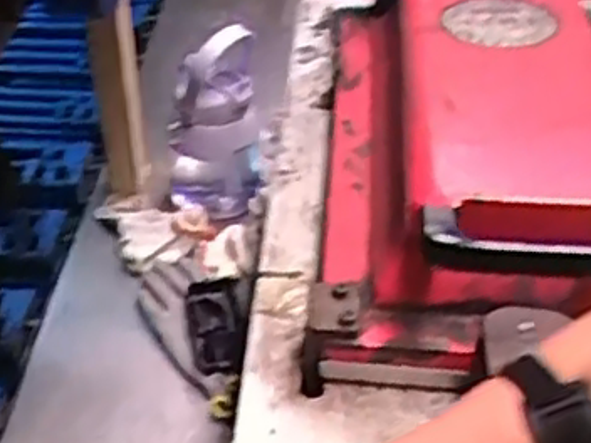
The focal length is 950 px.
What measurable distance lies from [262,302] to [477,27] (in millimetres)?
331

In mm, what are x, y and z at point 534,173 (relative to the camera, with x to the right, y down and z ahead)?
(190, -39, 791)

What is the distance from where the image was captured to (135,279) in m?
1.071

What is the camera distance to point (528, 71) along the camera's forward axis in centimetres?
84.2

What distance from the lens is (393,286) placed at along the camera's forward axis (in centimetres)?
71.8

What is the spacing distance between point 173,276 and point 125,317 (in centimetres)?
7.2

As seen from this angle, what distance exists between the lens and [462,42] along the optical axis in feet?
2.924

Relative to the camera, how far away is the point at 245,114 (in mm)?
1077

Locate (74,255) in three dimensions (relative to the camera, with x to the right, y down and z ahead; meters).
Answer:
(-0.253, 0.040, 1.073)

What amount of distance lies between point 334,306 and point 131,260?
411mm

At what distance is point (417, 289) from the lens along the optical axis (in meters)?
0.726

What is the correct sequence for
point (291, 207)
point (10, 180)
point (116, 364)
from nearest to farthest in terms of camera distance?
point (291, 207), point (116, 364), point (10, 180)

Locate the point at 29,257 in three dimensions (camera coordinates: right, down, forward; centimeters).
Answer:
(-32.3, 4.5, 113.0)

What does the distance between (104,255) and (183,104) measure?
0.197 m

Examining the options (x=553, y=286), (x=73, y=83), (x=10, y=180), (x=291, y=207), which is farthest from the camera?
(x=73, y=83)

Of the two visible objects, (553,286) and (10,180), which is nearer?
(553,286)

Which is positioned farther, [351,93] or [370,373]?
[351,93]

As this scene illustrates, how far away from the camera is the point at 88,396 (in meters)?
0.967

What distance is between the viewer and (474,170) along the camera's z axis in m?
0.774

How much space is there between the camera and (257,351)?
0.766 meters

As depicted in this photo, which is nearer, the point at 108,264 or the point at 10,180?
the point at 108,264

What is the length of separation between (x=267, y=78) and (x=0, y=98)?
0.436 m

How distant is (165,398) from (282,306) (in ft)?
0.831
